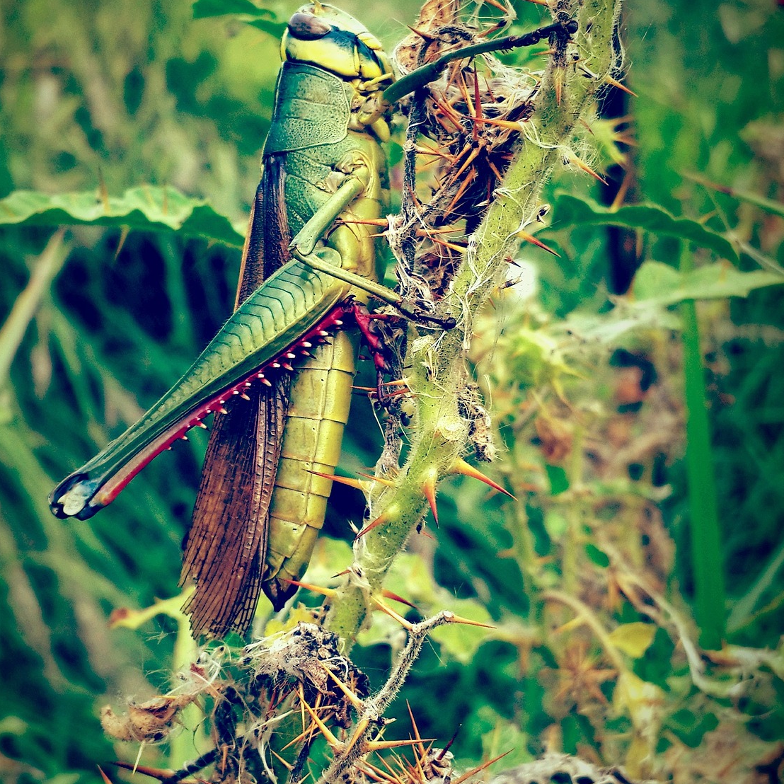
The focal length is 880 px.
true length of the green grasshopper located at (280,325):
7.1 centimeters.
the green grasshopper located at (280,325) depth from viewpoint:
9.8 centimeters.
camera-to-plant stem located at (703,492) distance:
12.1 centimeters.
